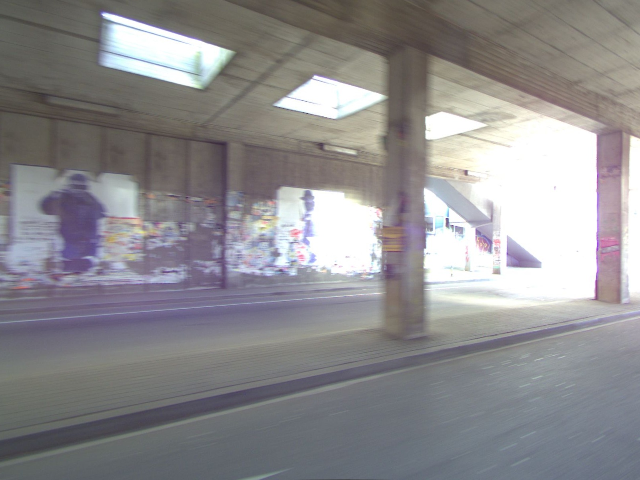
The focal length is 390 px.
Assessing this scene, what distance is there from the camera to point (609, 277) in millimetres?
9269

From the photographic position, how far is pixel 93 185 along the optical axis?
11.0m

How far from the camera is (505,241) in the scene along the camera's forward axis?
24392 mm

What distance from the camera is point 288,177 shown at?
13935mm

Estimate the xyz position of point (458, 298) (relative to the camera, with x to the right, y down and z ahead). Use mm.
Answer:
(3726, 1501, 10334)

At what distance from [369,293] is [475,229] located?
1558 cm

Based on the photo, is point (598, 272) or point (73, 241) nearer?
point (598, 272)

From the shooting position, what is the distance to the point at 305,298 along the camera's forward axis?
10.5 m

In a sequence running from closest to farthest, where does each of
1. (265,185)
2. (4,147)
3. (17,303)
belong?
(17,303)
(4,147)
(265,185)

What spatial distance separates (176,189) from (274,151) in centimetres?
345

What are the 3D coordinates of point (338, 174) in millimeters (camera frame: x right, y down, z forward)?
(718, -2384, 14970)

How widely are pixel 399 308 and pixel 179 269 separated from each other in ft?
28.0

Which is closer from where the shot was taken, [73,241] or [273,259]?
[73,241]

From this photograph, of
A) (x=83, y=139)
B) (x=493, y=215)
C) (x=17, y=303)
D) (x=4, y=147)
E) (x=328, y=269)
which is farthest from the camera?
(x=493, y=215)

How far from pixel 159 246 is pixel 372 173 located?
8339 millimetres

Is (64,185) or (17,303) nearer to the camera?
(17,303)

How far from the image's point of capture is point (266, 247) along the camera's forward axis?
13485 millimetres

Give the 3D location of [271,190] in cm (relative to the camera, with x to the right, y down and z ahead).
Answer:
(-164, -161, 1354)

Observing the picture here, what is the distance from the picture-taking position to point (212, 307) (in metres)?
9.09

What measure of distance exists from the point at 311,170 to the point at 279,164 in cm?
128

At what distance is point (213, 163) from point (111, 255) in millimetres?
3875

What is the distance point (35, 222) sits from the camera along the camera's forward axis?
410 inches

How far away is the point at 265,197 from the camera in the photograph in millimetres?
13431
